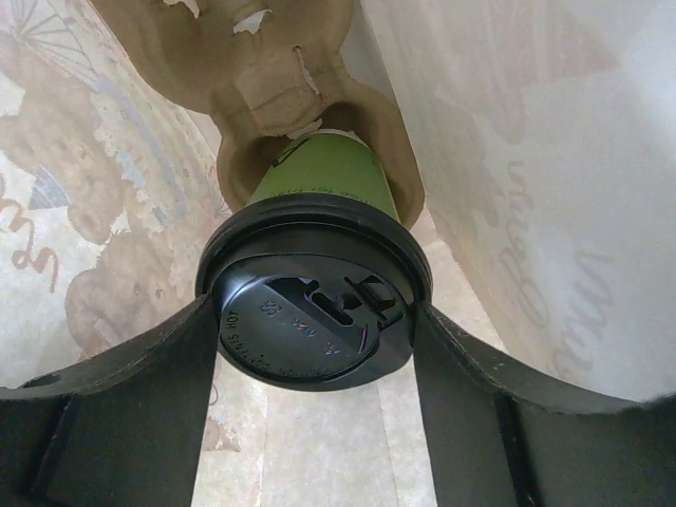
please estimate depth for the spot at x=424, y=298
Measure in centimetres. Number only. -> 14.1
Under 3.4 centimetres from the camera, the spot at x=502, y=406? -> no
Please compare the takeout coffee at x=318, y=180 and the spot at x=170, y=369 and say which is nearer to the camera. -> spot at x=170, y=369
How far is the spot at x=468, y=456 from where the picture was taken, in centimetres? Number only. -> 8.2
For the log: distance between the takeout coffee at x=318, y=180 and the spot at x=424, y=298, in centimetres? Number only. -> 5.5
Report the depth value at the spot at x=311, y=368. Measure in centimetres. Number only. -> 15.8
